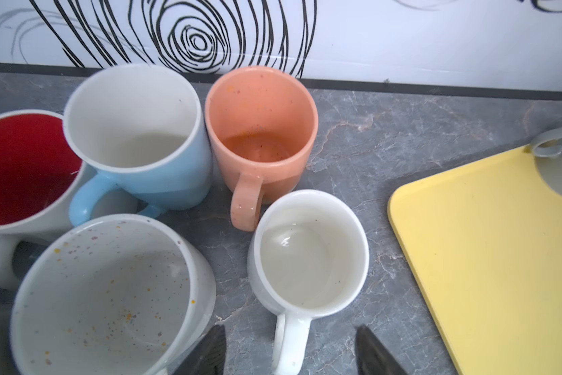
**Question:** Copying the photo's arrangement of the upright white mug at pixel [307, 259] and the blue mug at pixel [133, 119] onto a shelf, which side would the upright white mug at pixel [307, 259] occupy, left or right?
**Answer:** right

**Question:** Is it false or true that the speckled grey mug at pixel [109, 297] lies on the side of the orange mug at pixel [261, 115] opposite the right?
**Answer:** true

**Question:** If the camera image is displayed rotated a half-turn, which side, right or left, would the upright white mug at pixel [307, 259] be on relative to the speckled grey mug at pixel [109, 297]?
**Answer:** left

